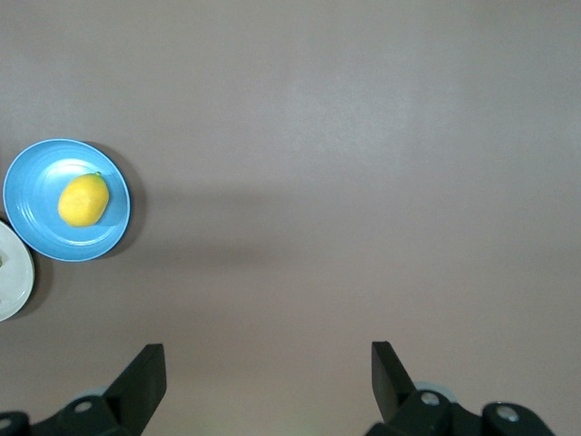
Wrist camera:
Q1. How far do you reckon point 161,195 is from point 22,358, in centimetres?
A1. 40.3 cm

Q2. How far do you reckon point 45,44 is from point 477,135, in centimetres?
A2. 70.5 cm

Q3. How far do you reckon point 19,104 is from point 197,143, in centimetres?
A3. 28.9 cm

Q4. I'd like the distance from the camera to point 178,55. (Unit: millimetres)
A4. 548 mm

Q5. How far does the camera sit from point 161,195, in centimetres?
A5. 58.8 cm

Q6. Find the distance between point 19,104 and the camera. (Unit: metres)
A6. 0.558 m

